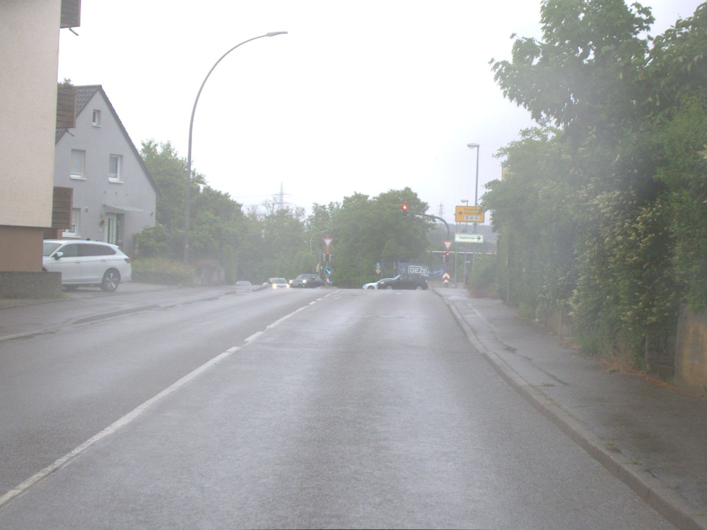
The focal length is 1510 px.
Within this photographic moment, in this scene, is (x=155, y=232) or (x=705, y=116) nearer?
(x=705, y=116)

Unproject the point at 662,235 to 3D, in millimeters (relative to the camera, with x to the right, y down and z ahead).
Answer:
(3537, -341, 17322)

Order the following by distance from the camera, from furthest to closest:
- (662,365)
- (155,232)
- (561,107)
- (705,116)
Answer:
(155,232)
(561,107)
(662,365)
(705,116)

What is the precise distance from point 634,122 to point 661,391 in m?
4.36

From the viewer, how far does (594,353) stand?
21551mm

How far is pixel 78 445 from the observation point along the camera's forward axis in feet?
37.3

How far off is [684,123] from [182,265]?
138ft

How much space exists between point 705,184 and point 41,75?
87.9ft

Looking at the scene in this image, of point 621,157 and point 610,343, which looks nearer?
point 621,157

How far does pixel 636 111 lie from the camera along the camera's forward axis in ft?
58.9

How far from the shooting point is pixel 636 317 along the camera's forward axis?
17724 millimetres

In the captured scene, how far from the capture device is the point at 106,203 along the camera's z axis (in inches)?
2721

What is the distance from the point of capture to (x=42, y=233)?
38920mm

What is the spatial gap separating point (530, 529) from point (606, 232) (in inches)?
565

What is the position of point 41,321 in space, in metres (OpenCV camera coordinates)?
(-5.76, 1.05, 27.98)

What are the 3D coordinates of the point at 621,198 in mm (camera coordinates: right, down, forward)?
(3144, -773, 17738)

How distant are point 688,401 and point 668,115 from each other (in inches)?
166

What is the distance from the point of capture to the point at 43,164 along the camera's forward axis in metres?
38.7

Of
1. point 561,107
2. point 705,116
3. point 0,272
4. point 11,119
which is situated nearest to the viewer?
point 705,116

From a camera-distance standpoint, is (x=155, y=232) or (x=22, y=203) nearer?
(x=22, y=203)

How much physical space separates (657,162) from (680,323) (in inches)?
72.8

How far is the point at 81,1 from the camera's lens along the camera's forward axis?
40244 mm

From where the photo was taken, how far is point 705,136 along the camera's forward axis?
14.6 m
